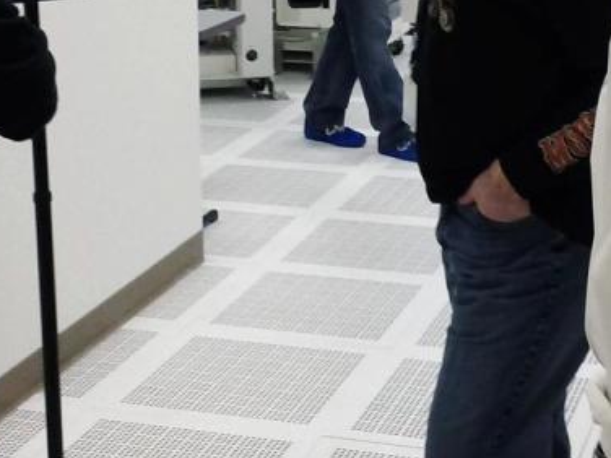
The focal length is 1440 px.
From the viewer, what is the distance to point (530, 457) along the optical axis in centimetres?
199

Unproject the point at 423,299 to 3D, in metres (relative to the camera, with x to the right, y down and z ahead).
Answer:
(0.33, 0.20, 4.08)

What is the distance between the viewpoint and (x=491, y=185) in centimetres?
188

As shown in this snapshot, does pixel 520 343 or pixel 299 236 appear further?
pixel 299 236

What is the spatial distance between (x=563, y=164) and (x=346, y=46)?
146 inches

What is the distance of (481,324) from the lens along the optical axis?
1935 mm

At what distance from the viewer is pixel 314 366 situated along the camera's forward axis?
3.66 metres

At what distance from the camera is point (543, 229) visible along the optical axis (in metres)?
1.90

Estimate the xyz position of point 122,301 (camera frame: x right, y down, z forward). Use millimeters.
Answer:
(-489, 192, 3923)

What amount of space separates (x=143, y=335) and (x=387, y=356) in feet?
2.16

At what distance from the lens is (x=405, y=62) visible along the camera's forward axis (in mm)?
7144

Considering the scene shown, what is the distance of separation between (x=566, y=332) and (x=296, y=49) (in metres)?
5.12

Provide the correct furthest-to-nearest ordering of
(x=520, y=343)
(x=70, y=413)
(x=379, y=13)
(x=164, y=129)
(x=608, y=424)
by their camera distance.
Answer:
(x=379, y=13), (x=164, y=129), (x=70, y=413), (x=520, y=343), (x=608, y=424)

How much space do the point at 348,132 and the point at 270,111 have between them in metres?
0.66

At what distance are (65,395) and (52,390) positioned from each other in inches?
36.1

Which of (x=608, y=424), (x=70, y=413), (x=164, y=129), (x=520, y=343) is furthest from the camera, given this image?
(x=164, y=129)

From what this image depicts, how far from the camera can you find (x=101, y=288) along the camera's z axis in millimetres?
3795

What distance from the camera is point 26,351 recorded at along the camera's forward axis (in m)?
3.47

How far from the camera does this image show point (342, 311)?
402 centimetres

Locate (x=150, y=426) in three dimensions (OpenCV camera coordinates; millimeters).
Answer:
(-352, 448, 3350)

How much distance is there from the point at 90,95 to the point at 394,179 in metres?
1.82

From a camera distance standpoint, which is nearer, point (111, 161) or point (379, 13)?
point (111, 161)

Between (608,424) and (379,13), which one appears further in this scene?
(379,13)
